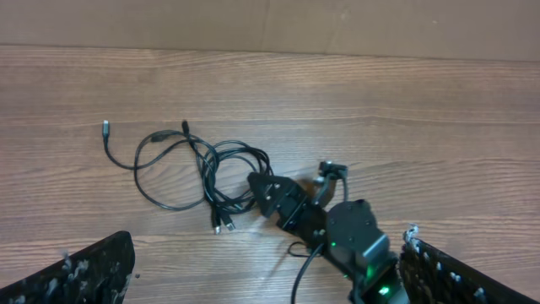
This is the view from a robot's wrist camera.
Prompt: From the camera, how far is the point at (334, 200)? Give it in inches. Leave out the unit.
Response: 20.9

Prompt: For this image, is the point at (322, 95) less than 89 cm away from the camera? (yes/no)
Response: yes

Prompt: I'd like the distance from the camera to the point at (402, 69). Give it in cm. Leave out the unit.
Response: 64.2

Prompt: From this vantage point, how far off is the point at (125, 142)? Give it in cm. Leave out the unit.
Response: 51.5

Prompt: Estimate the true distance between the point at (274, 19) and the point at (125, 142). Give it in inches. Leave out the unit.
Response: 14.5

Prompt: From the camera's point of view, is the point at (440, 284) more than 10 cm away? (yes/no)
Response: no

